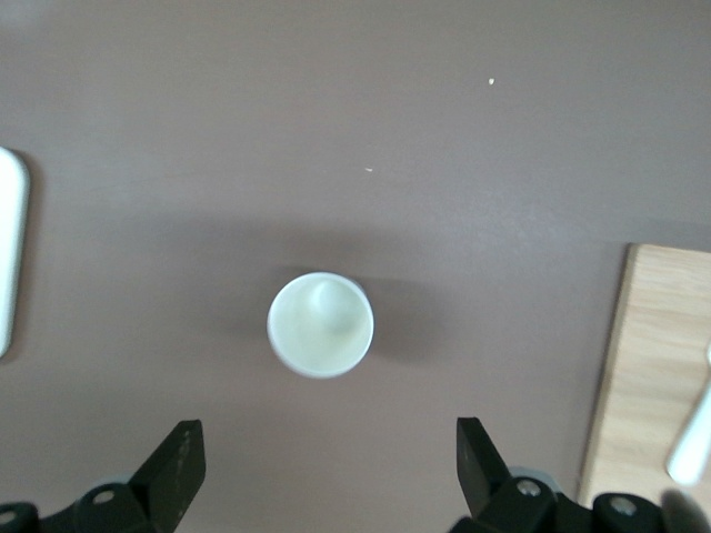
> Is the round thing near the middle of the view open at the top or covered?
Open at the top
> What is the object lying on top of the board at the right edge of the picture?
It looks like a utensil with a smooth, pale handle, only partly in view.
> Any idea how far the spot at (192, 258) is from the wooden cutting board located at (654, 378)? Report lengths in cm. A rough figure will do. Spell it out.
forty-one centimetres
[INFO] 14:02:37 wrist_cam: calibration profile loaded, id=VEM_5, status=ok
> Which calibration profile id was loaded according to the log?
VEM_5
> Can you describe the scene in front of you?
You are looking down at a plain grey-brown surface with a round white cup near the middle. A light wooden board with a pale-handled utensil on it is at the right, and the edge of a white object with rounded corners shows at the left. Your black gripper fingers reach in from the bottom.
